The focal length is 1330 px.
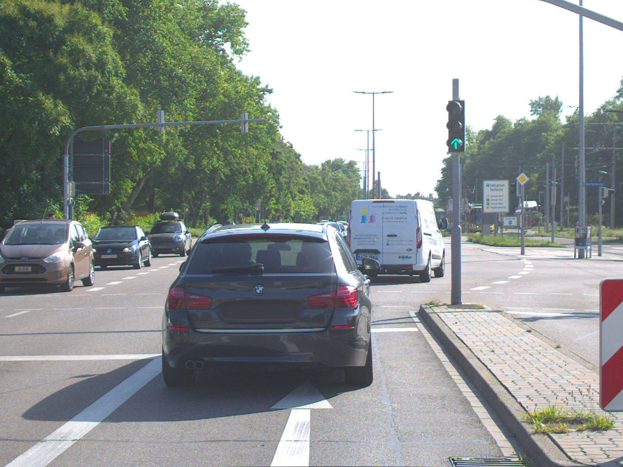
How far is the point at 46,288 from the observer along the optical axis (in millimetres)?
29304

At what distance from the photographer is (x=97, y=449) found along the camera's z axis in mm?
8875

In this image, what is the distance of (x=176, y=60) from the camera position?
63485 millimetres

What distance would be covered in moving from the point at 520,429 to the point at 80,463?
3066 millimetres

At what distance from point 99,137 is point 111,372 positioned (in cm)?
4852

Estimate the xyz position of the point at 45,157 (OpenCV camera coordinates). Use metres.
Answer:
(-10.82, -3.06, 54.36)

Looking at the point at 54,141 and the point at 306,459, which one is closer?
the point at 306,459

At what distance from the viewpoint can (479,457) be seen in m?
8.49

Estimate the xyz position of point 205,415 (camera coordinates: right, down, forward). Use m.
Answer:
(-0.82, 1.41, 10.37)

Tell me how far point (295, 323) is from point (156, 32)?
54323 millimetres

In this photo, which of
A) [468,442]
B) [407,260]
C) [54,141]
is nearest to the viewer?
[468,442]

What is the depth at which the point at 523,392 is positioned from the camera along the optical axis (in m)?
10.6

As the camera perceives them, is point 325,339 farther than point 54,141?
No

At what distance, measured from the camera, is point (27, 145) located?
177ft

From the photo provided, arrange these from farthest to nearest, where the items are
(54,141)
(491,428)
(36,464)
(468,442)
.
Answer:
(54,141)
(491,428)
(468,442)
(36,464)

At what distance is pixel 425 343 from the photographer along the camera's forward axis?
15986 mm

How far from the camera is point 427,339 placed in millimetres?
16404

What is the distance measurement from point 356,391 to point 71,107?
44020 millimetres

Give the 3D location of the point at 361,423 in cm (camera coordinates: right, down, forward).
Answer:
(38, 142, 1000)

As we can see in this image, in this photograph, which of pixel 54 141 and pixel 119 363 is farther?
pixel 54 141

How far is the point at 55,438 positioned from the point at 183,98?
182 feet

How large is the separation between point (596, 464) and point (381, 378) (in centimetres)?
500

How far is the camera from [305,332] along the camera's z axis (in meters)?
10.7
